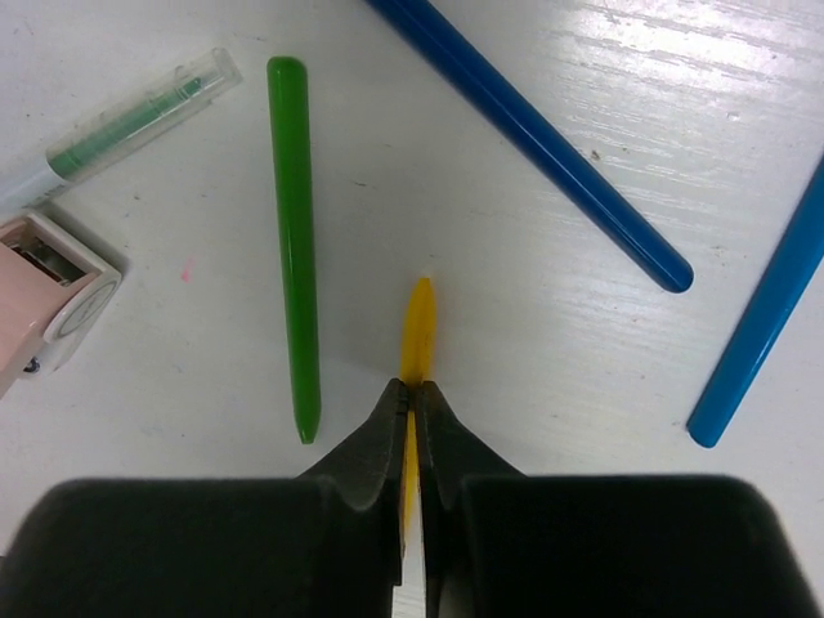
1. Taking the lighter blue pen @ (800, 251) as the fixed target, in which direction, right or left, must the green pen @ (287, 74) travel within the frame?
right
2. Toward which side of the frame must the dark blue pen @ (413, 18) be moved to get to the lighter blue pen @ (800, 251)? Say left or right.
right
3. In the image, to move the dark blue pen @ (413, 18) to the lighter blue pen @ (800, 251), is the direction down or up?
down
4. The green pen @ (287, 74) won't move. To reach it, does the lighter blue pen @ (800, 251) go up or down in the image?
up
